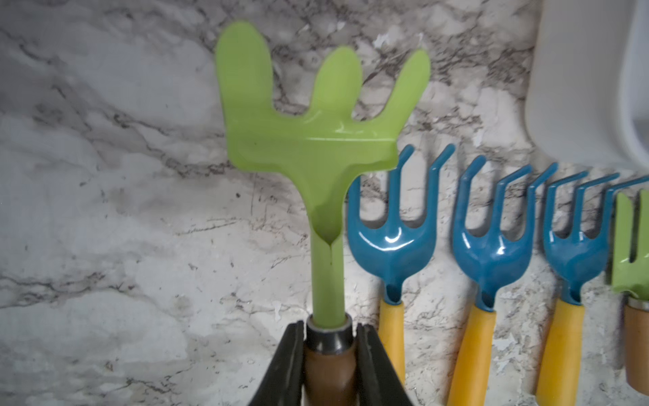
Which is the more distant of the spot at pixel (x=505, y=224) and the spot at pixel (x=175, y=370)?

The spot at pixel (x=505, y=224)

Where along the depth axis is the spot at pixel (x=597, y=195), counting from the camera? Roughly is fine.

0.21 m

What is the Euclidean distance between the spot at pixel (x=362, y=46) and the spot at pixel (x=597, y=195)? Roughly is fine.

0.24 m

